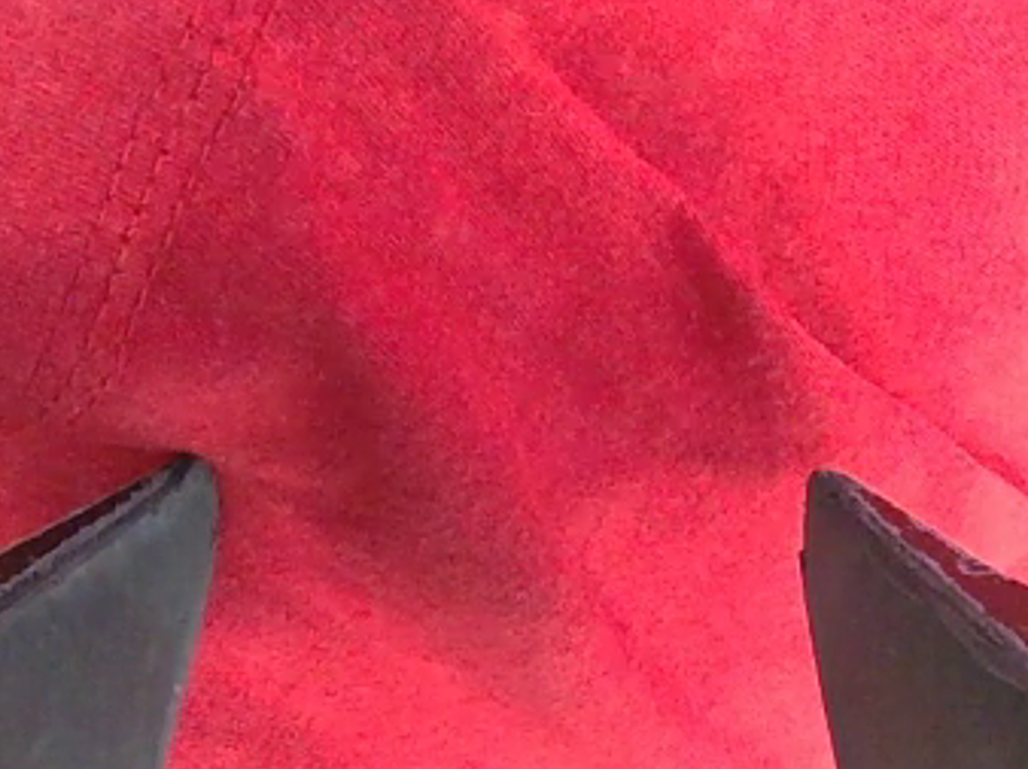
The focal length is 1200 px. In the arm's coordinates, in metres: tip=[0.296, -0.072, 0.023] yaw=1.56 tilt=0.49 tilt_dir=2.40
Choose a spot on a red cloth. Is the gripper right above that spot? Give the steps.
Red cloth: pixel (536, 86)
Where the gripper would land: (472, 435)
Offset right in the picture ≈ 0.008 m
Offset up in the picture ≈ 0.047 m
Picture right, in the arm's axes = (cos(yaw), sin(yaw)) = (cos(1.56), sin(1.56)) = (0.011, 1.000)
Picture up, in the arm's axes = (-sin(yaw), cos(yaw)) = (-1.000, 0.011)
Move = offset right × picture right + offset up × picture up = 0.008 × (0.011, 1.000) + 0.047 × (-1.000, 0.011) = (-0.047, 0.009) m
New position = tip + move = (0.296, -0.072) + (-0.047, 0.009) = (0.249, -0.063) m
Distance to move = √((-0.047)² + 0.009²) = 0.048 m
Lined up (within 0.02 m)? 0.048 ≥ 0.02, so no
